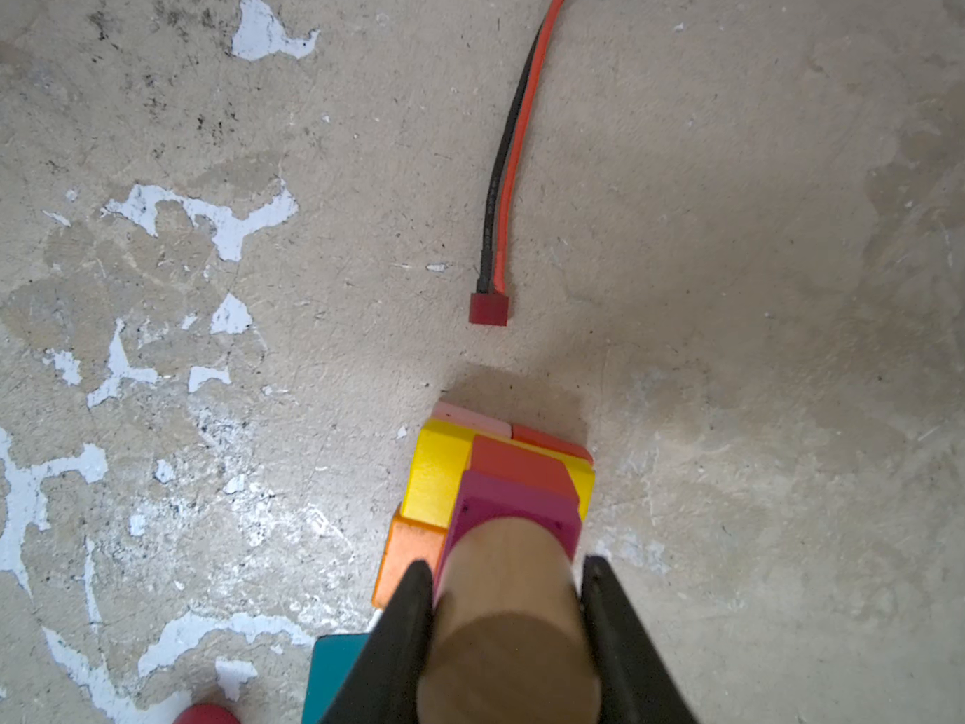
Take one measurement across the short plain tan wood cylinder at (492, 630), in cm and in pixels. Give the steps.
Physical size: about 2.3 cm
Edges: (434, 630), (584, 630)
Apparent size = 584 - 434 = 150 px
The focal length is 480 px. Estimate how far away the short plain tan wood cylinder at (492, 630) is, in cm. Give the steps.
Depth = focal length * physical size / apparent size = 480 * 2.3 / 150 = 7.4 cm
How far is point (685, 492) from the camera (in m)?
0.18
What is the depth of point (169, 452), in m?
0.18
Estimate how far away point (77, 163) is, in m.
0.17
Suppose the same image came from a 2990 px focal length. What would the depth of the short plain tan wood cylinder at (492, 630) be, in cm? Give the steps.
Depth = focal length * physical size / apparent size = 2990 * 2.3 / 150 = 45.8 cm
